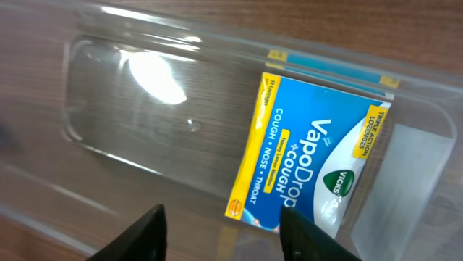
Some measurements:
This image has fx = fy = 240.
If I crop the image to keep only what lies right of the gripper, will the packet at (317, 122) still be in the crop?
yes
For a person standing where the camera is and facing the same way, which hand, right or left, is farther from the container at (90, 114)?
right
